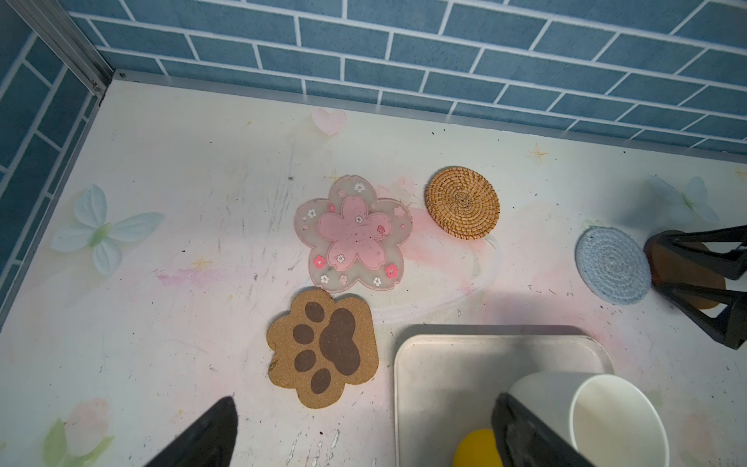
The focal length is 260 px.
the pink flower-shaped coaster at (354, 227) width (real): 149 millimetres.
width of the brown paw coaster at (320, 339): 114 millimetres.
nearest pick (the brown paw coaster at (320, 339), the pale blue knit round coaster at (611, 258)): The brown paw coaster.
